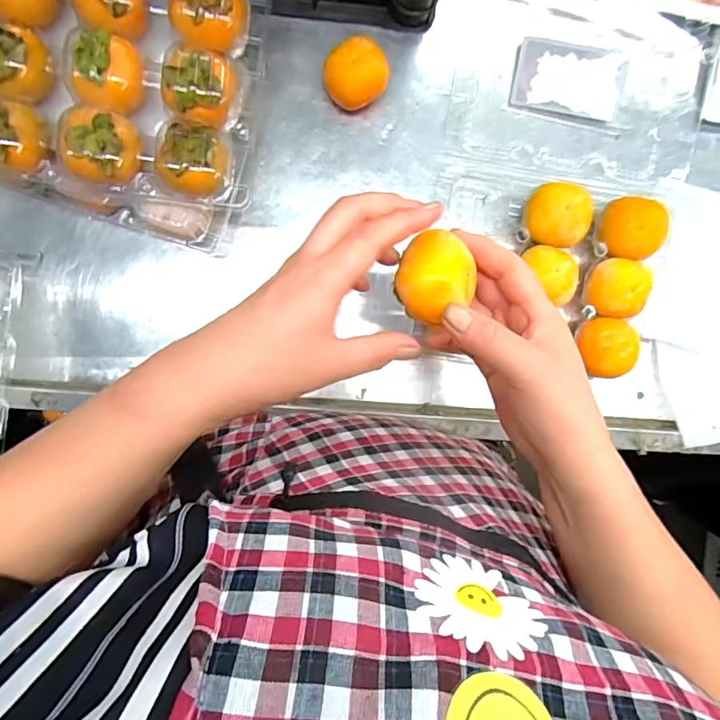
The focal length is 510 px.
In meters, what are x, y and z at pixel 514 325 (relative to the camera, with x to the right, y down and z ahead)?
(0.096, -0.022, 0.313)

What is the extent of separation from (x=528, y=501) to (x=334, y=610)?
0.244m

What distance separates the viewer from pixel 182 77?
1.198ft

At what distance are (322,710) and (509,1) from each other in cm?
59.0

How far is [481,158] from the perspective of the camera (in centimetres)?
46.8

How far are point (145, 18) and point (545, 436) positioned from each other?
41.2cm

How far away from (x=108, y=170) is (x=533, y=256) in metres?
0.347

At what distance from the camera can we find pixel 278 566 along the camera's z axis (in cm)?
18.6

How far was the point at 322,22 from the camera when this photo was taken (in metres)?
0.460

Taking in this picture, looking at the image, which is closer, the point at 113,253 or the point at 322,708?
the point at 322,708

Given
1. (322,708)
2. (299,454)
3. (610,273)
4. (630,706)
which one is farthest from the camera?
(610,273)

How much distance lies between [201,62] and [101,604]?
13.73 inches

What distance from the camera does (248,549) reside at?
0.194 m

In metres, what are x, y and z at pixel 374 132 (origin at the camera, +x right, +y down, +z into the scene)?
(0.014, -0.210, 0.466)

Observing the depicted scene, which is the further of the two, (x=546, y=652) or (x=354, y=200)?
(x=354, y=200)

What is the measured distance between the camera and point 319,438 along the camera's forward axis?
362mm

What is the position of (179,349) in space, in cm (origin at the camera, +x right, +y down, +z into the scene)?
(-9.8, -0.6, 27.5)

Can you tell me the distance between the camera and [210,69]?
0.365m

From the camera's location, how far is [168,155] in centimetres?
36.6

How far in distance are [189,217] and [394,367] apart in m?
0.305

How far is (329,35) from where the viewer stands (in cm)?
46.3

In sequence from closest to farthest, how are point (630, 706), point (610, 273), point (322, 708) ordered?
point (322, 708) < point (630, 706) < point (610, 273)

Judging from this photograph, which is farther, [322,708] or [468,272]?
[468,272]
